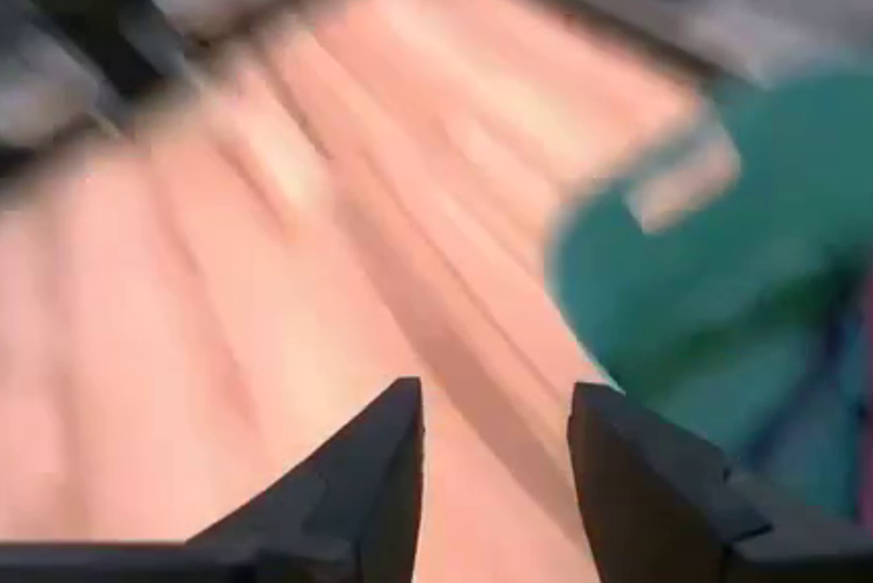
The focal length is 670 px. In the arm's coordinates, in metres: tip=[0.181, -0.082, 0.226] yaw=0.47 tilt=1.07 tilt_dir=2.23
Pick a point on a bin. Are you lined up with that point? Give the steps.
Bin: at (690, 326)
Where the gripper would land if lowered straight down: below the picture
Offset right in the picture ≈ 0.054 m
Offset up in the picture ≈ 0.159 m
Picture right, in the arm's axes = (cos(yaw), sin(yaw)) = (cos(0.47), sin(0.47)) = (0.892, 0.453)
Picture up, in the arm's axes = (-sin(yaw), cos(yaw)) = (-0.453, 0.892)
Move = offset right × picture right + offset up × picture up = 0.054 × (0.892, 0.453) + 0.159 × (-0.453, 0.892) = (-0.024, 0.166) m
Target = tip + move = (0.181, -0.082) + (-0.024, 0.166) = (0.157, 0.084) m
Distance to move = √((-0.024)² + 0.166²) = 0.168 m
Lined up (within 0.02 m)? 0.168 ≥ 0.02, so no
